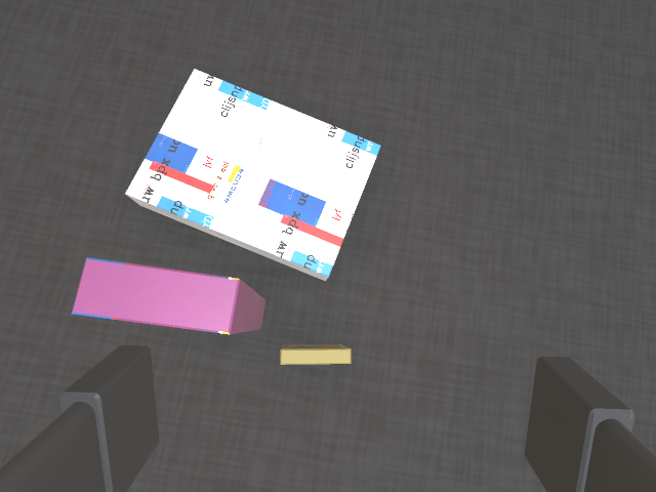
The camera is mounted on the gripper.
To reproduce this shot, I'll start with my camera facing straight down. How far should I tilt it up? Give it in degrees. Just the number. 13
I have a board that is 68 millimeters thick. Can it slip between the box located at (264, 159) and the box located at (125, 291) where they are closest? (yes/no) no
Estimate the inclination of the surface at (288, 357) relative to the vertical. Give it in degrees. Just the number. 90
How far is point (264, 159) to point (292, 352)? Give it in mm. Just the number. 145
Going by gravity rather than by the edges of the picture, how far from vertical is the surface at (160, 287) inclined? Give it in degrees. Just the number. 90
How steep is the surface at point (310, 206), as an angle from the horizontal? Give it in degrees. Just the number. 0
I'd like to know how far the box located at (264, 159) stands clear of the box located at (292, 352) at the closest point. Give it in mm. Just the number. 49
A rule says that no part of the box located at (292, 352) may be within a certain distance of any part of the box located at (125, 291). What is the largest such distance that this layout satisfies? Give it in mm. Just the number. 21
